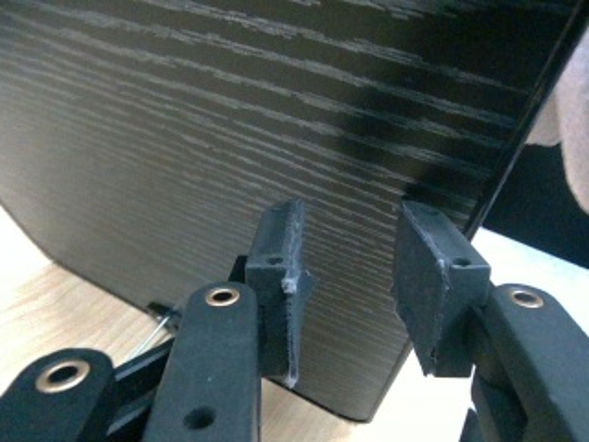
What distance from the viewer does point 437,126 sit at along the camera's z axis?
0.09m

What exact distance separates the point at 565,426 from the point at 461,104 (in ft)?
0.20

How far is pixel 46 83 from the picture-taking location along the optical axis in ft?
0.57

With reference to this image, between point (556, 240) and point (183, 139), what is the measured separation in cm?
133.8

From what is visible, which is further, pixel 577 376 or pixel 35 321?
pixel 35 321

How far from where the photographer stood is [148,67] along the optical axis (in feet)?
0.42

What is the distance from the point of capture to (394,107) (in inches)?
3.54

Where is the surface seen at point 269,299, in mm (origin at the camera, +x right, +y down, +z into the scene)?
(-5, 15, 78)

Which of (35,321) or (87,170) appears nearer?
(87,170)

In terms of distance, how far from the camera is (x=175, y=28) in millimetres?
104

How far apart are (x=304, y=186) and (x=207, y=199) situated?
0.200 feet

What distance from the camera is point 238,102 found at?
0.12 meters

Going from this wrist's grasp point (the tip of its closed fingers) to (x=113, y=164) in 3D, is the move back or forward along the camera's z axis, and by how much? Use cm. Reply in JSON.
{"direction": "forward", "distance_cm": 8.2}

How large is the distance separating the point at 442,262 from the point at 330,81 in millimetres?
49

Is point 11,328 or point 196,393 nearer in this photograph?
point 196,393

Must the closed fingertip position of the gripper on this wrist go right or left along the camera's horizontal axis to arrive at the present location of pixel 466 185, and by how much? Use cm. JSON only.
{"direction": "right", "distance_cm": 2.6}

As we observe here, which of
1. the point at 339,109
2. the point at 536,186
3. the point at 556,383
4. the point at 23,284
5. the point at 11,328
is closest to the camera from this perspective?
the point at 556,383

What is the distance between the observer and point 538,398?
51 mm

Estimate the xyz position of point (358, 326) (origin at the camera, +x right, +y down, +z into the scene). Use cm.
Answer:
(3.0, 4.9, 18.5)

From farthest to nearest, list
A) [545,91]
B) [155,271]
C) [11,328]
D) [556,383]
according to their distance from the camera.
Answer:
[11,328], [155,271], [545,91], [556,383]

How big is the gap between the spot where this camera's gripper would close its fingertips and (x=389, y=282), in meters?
0.05

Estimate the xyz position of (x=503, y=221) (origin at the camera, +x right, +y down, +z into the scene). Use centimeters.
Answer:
(65.3, 0.3, 121.3)

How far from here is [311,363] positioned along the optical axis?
0.23 metres

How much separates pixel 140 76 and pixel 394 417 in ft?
0.86

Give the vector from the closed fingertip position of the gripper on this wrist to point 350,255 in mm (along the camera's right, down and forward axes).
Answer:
(7, 5, 40)

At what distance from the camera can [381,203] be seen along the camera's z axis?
11.6cm

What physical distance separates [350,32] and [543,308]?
6.5cm
